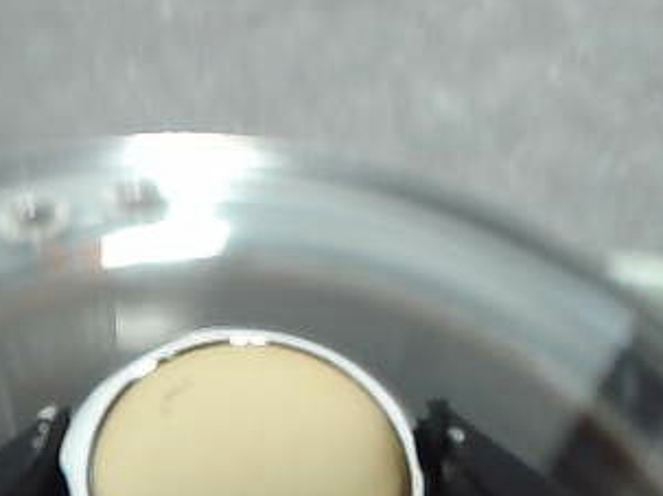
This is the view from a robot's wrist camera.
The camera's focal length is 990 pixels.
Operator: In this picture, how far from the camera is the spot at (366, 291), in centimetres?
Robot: The spot at (366, 291) sits about 22.1 cm away.
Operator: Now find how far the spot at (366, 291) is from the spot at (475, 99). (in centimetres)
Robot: It comes to 25.4 cm.
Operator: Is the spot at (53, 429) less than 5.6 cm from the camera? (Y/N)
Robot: N
